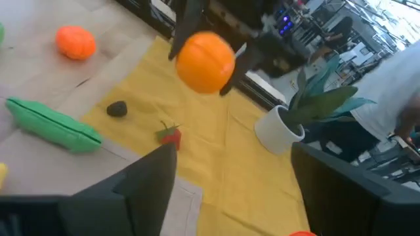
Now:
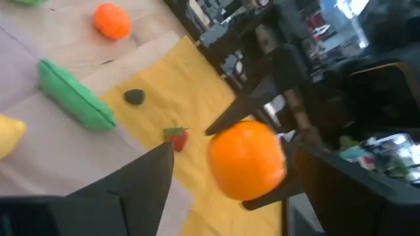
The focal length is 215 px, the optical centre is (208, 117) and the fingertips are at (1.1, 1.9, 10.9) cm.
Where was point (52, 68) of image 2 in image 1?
[20, 103]
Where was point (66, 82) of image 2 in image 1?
[39, 113]
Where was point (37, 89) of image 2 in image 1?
[15, 128]
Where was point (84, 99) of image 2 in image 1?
[62, 125]
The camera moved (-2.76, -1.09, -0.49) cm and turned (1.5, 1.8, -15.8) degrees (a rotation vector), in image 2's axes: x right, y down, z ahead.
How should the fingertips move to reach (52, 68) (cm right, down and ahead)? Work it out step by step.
Match in image 1: (20, 103)
Lens distortion: small
With the camera's turn undone = (20, 103) rotated by (-1.5, -1.8, 15.8) degrees = (19, 56)
Shift in x = 19 - 52 = -33 px
Pixels from centre = 19 - 208 = -189 px
Depth = (focal length × move right - pixels from centre × move ahead) / shift = (215 × (-2.76) - (-189) × (-0.49)) / (-33) = (-593.4 - 92.61) / (-33) = -686.01 / (-33) = 20.8 cm
Right of the camera ≈ -15.3 cm
Down from the camera ≈ -4.8 cm
Offset = (right, down, depth) - fingertips = (-15.3, -4.8, 20.8) - (1.1, 1.9, 10.9) = (-16.4, -6.7, 9.9) cm
Between the fingers? no
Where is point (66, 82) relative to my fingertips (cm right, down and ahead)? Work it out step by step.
Match in image 1: (39, 113)
Lens distortion: small
With the camera's turn undone = (39, 113) rotated by (-1.5, -1.8, 15.8) degrees = (35, 71)
Shift in x = 35 - 66 = -31 px
Pixels from centre = 35 - 208 = -173 px
Depth = (focal length × move right - pixels from centre × move ahead) / shift = (215 × (-2.76) - (-173) × (-0.49)) / (-31) = (-593.4 - 84.77) / (-31) = -678.17 / (-31) = 21.9 cm
Right of the camera = (x - centre x) × depth / focal length = (66 - 208) × 21.9 / 215 = -14.5 cm
Down from the camera = (y - centre y) × depth / focal length = (82 - 117) × 21.9 / 215 = -3.6 cm
Offset = (right, down, depth) - fingertips = (-14.5, -3.6, 21.9) - (1.1, 1.9, 10.9) = (-15.6, -5.5, 11.0) cm
Between the fingers? no
